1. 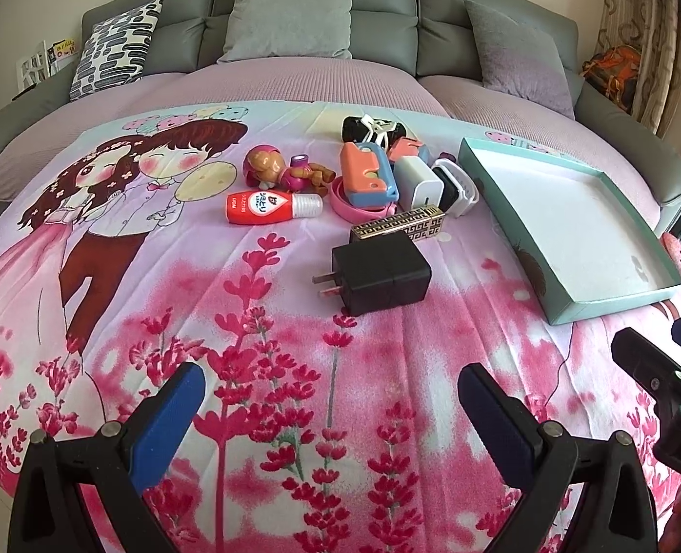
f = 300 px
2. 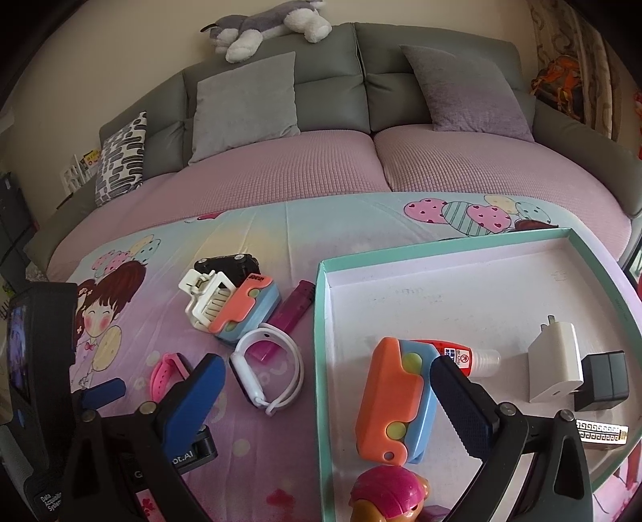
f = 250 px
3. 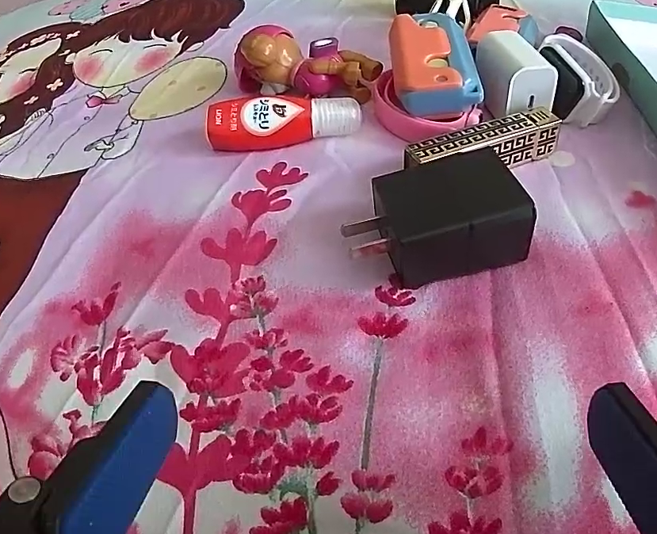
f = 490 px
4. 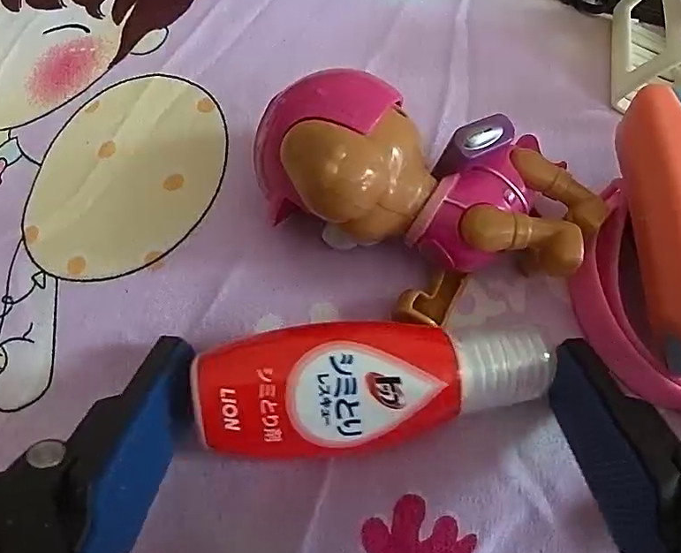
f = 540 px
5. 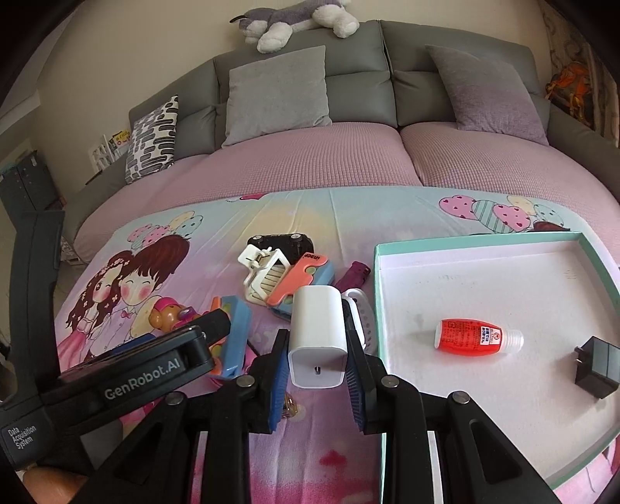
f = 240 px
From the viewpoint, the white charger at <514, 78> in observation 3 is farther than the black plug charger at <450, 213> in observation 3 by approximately 41 millimetres.
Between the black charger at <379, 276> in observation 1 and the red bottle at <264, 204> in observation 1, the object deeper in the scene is the red bottle.
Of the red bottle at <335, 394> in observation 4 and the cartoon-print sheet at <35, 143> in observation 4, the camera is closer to the red bottle.
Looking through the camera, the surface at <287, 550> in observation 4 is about 103 millimetres away.
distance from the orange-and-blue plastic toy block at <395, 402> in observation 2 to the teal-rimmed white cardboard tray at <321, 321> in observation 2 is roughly 72 millimetres
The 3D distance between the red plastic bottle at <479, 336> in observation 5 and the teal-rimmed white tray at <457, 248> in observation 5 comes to 94 millimetres.
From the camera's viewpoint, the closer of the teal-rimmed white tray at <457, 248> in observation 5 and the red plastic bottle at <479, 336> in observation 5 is the red plastic bottle.
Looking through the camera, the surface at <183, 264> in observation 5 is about 294 millimetres away.
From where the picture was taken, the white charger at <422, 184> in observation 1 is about 220 millimetres away.
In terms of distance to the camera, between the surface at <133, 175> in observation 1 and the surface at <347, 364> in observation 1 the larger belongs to the surface at <133, 175> in observation 1.
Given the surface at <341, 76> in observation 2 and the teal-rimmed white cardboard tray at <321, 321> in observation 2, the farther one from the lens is the surface at <341, 76> in observation 2.
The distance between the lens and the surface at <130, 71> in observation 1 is 660 millimetres.
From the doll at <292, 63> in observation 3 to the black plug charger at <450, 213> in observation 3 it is 136 millimetres.
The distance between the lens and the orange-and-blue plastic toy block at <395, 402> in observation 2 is 112 millimetres.
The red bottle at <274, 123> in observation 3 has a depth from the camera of 222 millimetres.
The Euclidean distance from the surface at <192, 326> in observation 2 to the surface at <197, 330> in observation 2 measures 9 millimetres.
